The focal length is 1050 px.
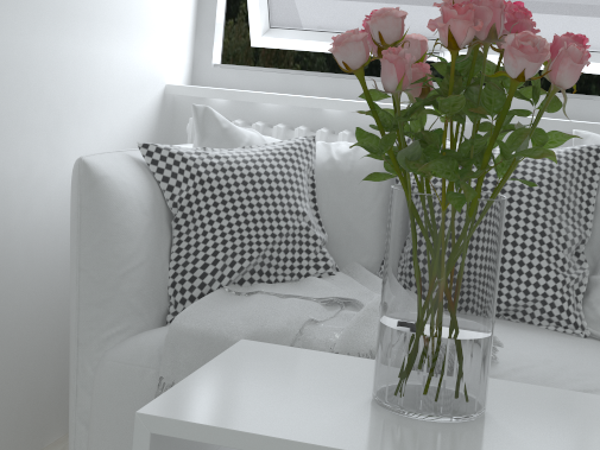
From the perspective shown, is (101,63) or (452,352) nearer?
(452,352)

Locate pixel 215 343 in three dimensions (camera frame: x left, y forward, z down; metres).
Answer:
(0.16, 2.08, 0.23)

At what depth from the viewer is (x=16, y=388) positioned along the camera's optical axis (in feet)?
8.15

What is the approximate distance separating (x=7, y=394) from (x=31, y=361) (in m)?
0.12

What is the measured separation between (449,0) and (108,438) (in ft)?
3.93

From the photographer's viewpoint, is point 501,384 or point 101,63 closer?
point 501,384

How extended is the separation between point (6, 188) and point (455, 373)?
4.09ft

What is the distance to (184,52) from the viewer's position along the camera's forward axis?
3.24 meters

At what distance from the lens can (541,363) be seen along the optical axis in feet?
6.87

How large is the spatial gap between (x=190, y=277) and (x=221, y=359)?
27.6 inches

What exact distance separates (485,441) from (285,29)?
2.44m

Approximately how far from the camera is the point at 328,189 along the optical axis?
8.62ft

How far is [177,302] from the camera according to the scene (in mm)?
2357

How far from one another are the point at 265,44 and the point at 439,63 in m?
2.27

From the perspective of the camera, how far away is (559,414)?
155 centimetres

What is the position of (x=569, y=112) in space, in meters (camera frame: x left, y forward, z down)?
(-0.78, 3.04, -0.33)

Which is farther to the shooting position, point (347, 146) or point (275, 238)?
point (347, 146)

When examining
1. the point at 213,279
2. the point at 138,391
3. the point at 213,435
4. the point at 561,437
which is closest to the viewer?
the point at 213,435

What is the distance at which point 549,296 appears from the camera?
238cm

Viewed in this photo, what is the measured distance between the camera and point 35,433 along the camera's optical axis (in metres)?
2.61

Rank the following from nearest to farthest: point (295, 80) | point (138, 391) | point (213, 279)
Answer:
1. point (138, 391)
2. point (213, 279)
3. point (295, 80)

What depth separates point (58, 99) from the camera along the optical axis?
2.49 metres

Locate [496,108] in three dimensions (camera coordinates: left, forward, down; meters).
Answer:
(-0.25, 1.36, -0.15)
